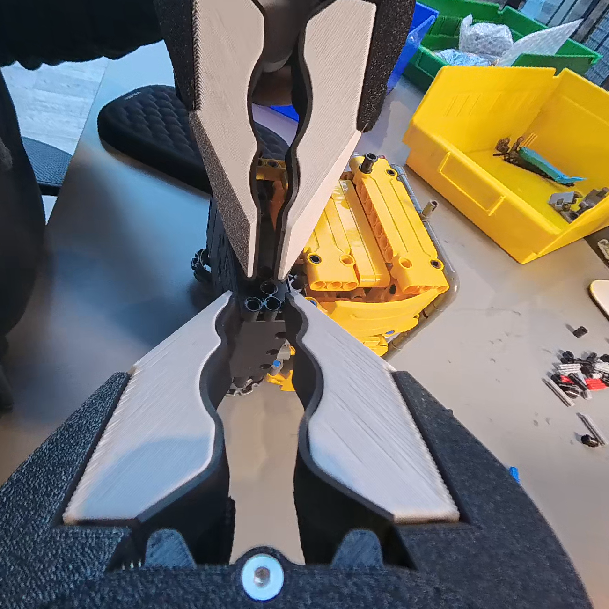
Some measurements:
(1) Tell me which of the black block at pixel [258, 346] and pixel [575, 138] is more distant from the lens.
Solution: pixel [575, 138]
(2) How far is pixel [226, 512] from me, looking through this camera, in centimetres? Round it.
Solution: about 18 cm
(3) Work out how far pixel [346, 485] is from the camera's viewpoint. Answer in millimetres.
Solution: about 67 mm
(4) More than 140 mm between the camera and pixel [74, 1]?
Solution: yes
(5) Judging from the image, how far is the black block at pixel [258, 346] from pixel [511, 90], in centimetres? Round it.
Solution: about 57 cm
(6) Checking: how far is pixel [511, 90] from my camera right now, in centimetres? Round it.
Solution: about 55 cm
